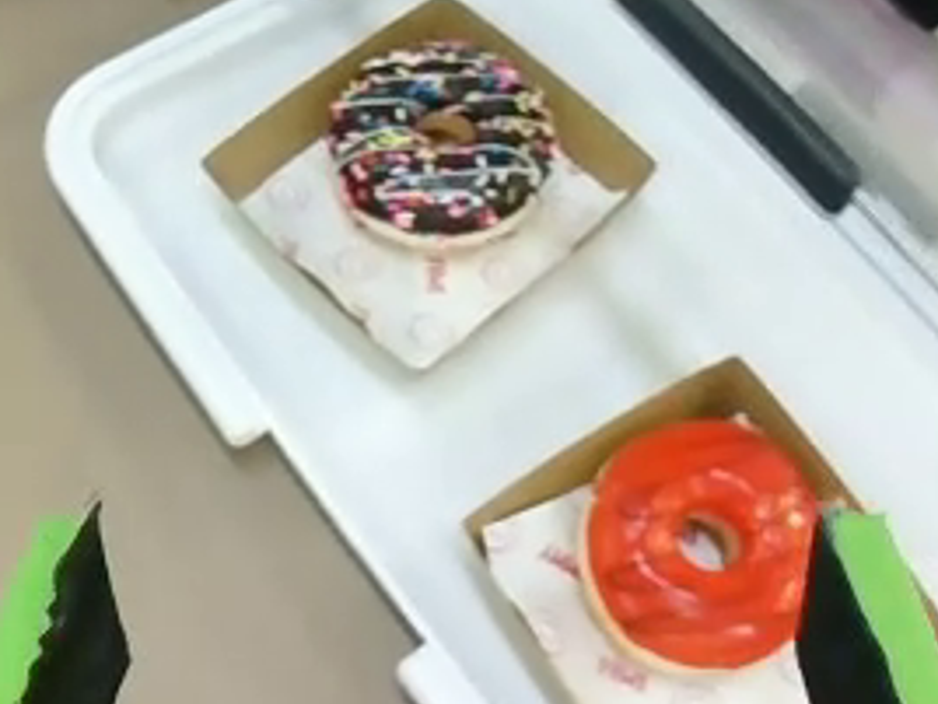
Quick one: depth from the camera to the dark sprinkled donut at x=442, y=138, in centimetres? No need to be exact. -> approx. 52 cm
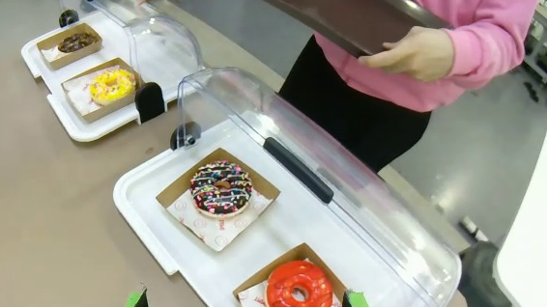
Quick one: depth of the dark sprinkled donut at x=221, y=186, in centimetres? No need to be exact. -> approx. 52 cm
